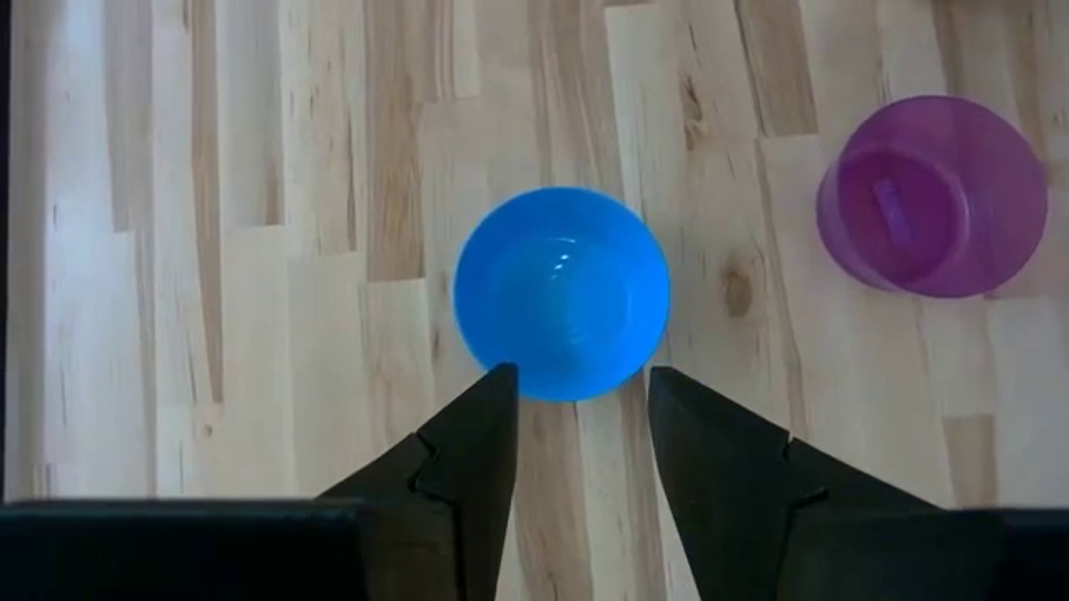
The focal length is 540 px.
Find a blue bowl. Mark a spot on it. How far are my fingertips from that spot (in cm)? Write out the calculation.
Where the fingertips would meet: pixel (588, 401), depth ≈ 11.0 cm
Blue bowl: pixel (562, 286), depth ≈ 34.3 cm
Ahead = object depth - fingertip depth = 34.3 - 11.0 = 23.3 cm
Right of the fingertips ≈ 0.5 cm
Down from the fingertips ≈ -3.2 cm
Distance = sqrt(ahead^2 + right^2 + down^2) = sqrt(23.3^2 + 0.5^2 + (-3.2)^2) = 23.5 cm
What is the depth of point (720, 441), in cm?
7.4
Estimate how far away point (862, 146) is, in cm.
34.3
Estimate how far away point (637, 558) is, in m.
0.327
